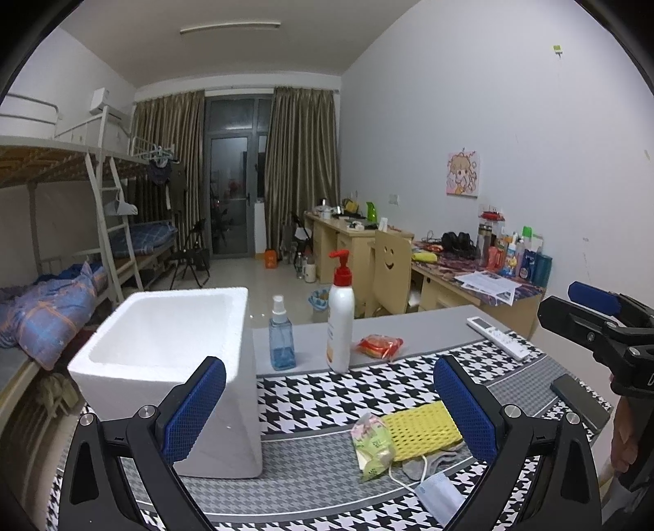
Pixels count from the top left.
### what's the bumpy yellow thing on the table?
a folded cloth or sponge-like pad

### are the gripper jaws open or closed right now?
open

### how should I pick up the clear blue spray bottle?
grip the body gently, keep it upright

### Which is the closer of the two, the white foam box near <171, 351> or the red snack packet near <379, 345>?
The white foam box

